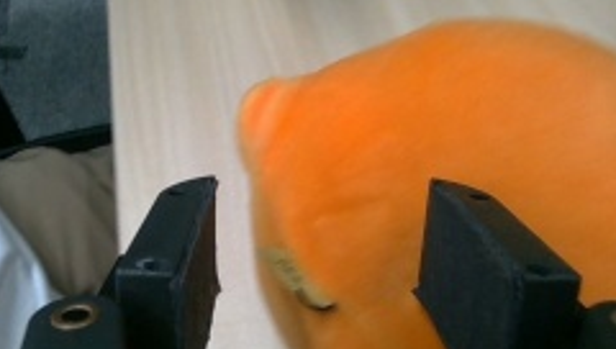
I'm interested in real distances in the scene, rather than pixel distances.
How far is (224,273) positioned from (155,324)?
0.14 meters

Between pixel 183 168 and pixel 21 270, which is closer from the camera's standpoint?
pixel 183 168

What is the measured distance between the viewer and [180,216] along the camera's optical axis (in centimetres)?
8.7

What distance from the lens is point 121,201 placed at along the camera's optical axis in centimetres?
23.5

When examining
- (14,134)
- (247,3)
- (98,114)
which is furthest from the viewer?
(98,114)

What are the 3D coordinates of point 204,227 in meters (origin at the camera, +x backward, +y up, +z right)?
(-0.090, -0.009, -0.017)

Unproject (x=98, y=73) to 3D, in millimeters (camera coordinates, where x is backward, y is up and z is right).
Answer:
(-1186, 221, -457)

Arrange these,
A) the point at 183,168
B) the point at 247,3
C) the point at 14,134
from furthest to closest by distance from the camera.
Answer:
the point at 14,134 → the point at 247,3 → the point at 183,168

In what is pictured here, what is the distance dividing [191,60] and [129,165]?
0.215 ft

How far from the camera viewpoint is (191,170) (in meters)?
0.24

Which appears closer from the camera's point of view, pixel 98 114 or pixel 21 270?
pixel 21 270

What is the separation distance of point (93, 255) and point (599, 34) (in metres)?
0.29

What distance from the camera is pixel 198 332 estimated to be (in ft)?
0.28

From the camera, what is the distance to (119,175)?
24.2cm

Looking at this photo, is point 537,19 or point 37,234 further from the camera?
point 37,234

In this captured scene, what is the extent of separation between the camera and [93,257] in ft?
1.04

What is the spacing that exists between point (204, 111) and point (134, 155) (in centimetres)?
3.8

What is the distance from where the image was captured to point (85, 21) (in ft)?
4.19

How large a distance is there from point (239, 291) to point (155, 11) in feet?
0.56

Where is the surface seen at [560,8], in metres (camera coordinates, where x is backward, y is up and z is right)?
(-0.274, 0.079, 0.119)

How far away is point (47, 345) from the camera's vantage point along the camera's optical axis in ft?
0.20

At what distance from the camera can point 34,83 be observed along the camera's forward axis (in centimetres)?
118.6

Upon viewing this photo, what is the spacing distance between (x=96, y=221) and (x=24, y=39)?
1.14 meters
